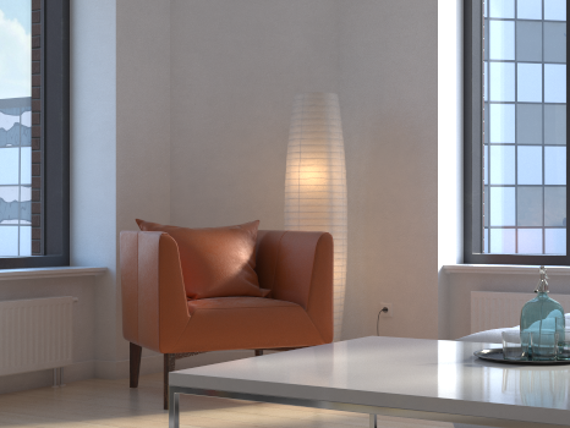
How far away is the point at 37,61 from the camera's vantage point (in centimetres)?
600

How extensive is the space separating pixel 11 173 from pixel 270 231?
1432mm

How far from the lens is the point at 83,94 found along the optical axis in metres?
5.97

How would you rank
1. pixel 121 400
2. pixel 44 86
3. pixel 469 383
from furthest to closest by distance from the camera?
pixel 44 86 → pixel 121 400 → pixel 469 383

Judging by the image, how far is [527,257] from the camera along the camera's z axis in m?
6.10

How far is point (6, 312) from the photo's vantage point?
207 inches

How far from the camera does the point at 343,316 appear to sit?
6.38 m

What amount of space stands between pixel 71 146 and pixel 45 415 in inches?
70.5

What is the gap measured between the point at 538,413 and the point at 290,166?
375cm

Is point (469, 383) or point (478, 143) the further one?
point (478, 143)

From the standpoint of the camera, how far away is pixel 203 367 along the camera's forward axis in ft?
9.63

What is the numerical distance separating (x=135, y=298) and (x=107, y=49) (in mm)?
1466

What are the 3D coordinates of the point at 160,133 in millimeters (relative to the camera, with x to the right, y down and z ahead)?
(-700, -452, 6147)

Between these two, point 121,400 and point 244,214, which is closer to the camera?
point 121,400

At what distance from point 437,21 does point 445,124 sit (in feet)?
1.89

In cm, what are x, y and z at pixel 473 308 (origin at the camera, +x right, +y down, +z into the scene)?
(104, 52, 596)

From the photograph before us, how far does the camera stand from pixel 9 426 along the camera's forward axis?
449 centimetres

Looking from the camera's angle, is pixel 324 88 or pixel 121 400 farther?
pixel 324 88

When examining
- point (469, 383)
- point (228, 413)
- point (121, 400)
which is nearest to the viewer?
point (469, 383)

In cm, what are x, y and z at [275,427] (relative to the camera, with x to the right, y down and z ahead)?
(-4, 87, 443)

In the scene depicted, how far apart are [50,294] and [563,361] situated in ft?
11.0

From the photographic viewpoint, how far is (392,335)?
20.3ft

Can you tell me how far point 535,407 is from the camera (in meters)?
2.28
